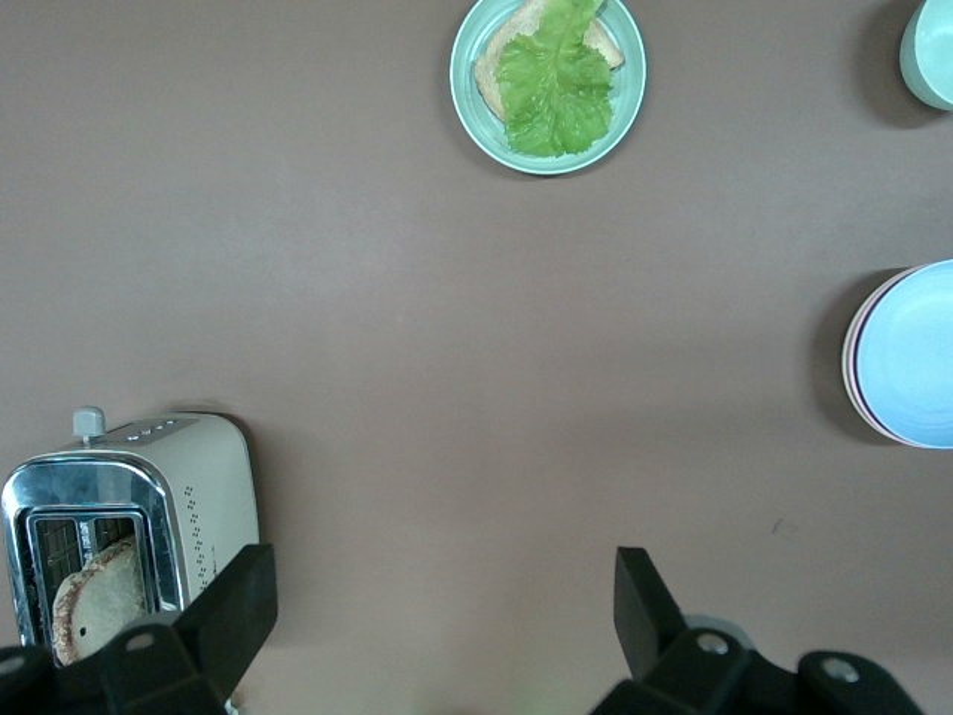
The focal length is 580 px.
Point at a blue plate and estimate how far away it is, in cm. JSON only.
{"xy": [904, 346], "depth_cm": 61.0}
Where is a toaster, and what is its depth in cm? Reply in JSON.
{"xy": [164, 480], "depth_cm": 50.8}
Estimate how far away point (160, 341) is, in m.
0.658
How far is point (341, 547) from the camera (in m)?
0.686
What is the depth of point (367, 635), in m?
0.700
